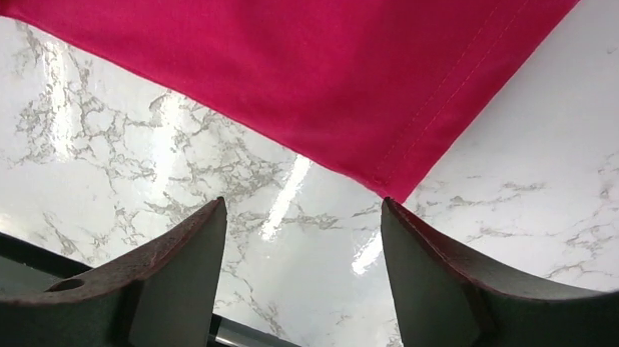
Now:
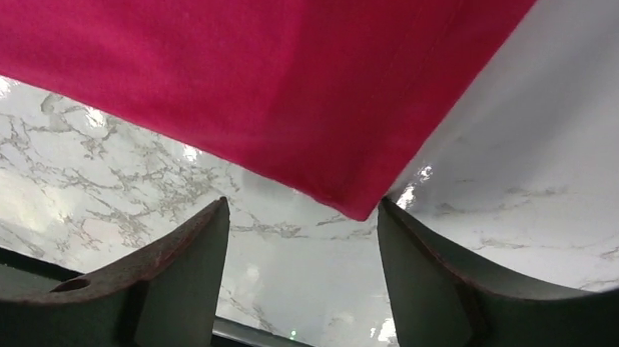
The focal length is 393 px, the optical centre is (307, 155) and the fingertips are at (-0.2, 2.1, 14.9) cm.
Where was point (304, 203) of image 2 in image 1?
[346, 195]
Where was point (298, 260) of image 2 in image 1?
[327, 252]
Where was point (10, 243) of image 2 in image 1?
[44, 239]
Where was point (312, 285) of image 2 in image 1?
[332, 279]
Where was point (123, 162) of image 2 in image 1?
[202, 155]
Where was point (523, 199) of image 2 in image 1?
[514, 193]
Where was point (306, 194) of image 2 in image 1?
[359, 182]
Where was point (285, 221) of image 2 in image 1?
[326, 212]
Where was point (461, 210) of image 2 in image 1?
[469, 202]
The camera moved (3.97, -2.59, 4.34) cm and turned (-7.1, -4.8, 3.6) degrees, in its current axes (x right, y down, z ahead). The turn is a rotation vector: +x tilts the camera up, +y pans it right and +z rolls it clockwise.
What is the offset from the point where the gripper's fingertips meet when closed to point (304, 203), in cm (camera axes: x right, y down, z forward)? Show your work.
Same point in image 1: (346, 195)
Lens distortion: small
With the camera's turn undone = (346, 195) rotated by (7.1, 4.8, -3.6) degrees = (380, 143)
Parallax in x = 380 - 304 = 76 px
Pixels from centre = 380 - 307 = 73 px
Depth = (focal length * move right - pixels from centre * move ahead) / parallax = (393 * 3.97 - 73 * 4.34) / 76 = (1560.21 - 316.82) / 76 = 1243.39 / 76 = 16.4 cm
Right of the camera = (x - centre x) * depth / focal length = (304 - 307) * 16.4 / 393 = -0.1 cm
Down from the camera = (y - centre y) * depth / focal length = (203 - 155) * 16.4 / 393 = 2.0 cm
Offset = (right, down, depth) - fingertips = (-0.1, 2.0, 16.4) - (-0.2, 2.1, 14.9) = (0.1, -0.1, 1.5) cm
Between the fingers? maybe
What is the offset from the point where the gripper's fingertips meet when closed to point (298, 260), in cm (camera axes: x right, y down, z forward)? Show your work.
Same point in image 1: (327, 252)
Lens distortion: small
With the camera's turn undone = (327, 252) rotated by (7.1, 4.8, -3.6) degrees = (364, 200)
Parallax in x = 364 - 298 = 66 px
Pixels from centre = 364 - 307 = 57 px
Depth = (focal length * move right - pixels from centre * move ahead) / parallax = (393 * 3.97 - 57 * 4.34) / 66 = (1560.21 - 247.38) / 66 = 1312.83 / 66 = 19.9 cm
Right of the camera = (x - centre x) * depth / focal length = (298 - 307) * 19.9 / 393 = -0.5 cm
Down from the camera = (y - centre y) * depth / focal length = (260 - 155) * 19.9 / 393 = 5.3 cm
Offset = (right, down, depth) - fingertips = (-0.5, 5.3, 19.9) - (-0.2, 2.1, 14.9) = (-0.3, 3.2, 5.0) cm
Between the fingers? no
